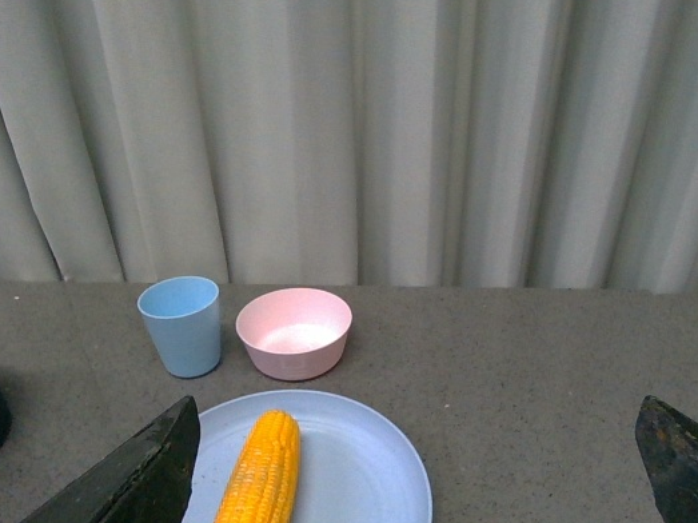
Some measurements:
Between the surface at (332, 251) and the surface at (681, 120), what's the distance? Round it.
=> 44 centimeters
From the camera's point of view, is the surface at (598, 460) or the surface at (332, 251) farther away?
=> the surface at (332, 251)
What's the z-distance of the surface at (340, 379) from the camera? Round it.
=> 53 centimeters
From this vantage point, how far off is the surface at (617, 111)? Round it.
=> 59 centimeters
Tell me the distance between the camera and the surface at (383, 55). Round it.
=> 59 centimeters
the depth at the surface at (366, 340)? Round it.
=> 59 centimeters
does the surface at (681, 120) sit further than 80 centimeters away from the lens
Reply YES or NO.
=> NO
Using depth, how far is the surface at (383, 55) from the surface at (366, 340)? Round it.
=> 31 centimeters
